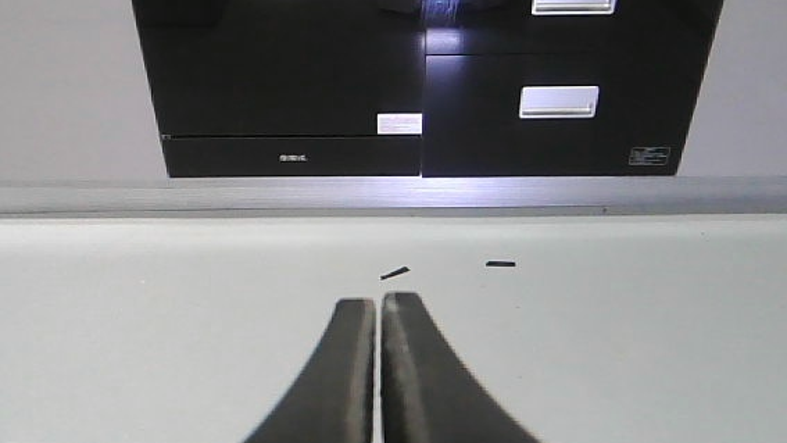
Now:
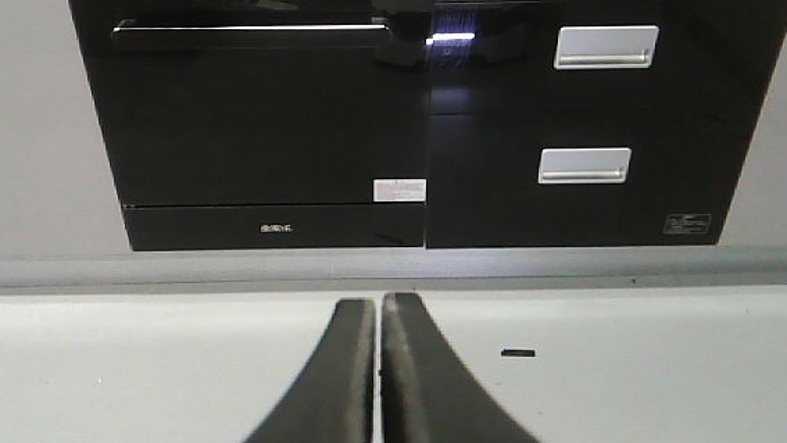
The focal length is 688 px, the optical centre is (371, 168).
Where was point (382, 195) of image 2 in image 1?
[384, 128]
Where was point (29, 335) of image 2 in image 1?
[80, 247]
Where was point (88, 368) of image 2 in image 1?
[132, 271]
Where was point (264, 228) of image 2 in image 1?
[283, 158]
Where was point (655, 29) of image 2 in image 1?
out of view
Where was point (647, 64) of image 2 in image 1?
[611, 11]
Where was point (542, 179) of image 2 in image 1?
[522, 114]
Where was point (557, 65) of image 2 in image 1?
[534, 12]
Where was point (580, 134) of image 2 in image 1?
[555, 73]
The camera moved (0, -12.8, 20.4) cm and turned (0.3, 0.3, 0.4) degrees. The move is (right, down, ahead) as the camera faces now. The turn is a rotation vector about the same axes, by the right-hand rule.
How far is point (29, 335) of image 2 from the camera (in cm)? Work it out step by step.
Match in image 1: (80, 247)
Lens distortion: small
Without the rotation = (80, 247) rotated by (-0.3, -0.3, -0.4) degrees = (76, 253)
Disparity in y = 253 - 335 = -82 px
Pixels from centre = 253 - 168 = 85 px
Depth = (focal length * move down - pixels from centre * move ahead) / disparity = (688 * (-12.8) - 85 * 20.4) / (-82) = (-8806.4 - 1734) / (-82) = -10540.4 / (-82) = 128.5 cm
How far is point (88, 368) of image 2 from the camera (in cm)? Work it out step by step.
Match in image 1: (132, 271)
Lens distortion: small
Without the rotation = (132, 271) rotated by (-0.3, -0.3, -0.4) degrees = (129, 277)
Disparity in y = 277 - 368 = -91 px
Pixels from centre = 277 - 168 = 109 px
Depth = (focal length * move down - pixels from centre * move ahead) / disparity = (688 * (-12.8) - 109 * 20.4) / (-91) = (-8806.4 - 2223.6) / (-91) = -11030 / (-91) = 121.2 cm
